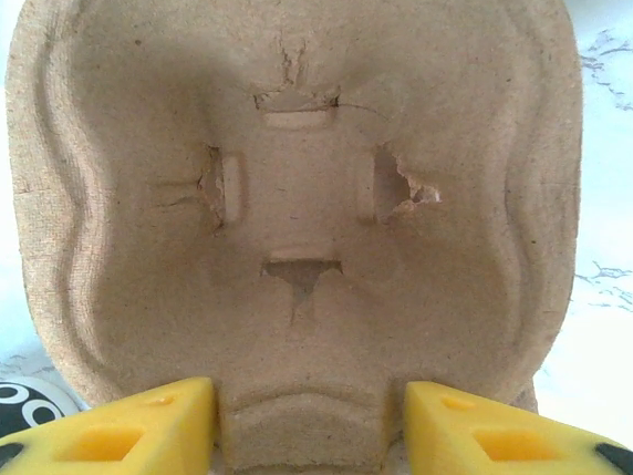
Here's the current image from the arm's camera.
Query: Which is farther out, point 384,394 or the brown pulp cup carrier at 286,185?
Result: The brown pulp cup carrier at 286,185
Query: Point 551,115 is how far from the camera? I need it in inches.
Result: 3.2 inches
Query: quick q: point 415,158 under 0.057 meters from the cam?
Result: No
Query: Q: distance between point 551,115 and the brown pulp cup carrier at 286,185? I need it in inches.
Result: 2.8 inches
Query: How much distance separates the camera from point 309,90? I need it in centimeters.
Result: 11.5 centimeters
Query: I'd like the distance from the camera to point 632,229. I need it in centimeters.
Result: 19.7 centimeters
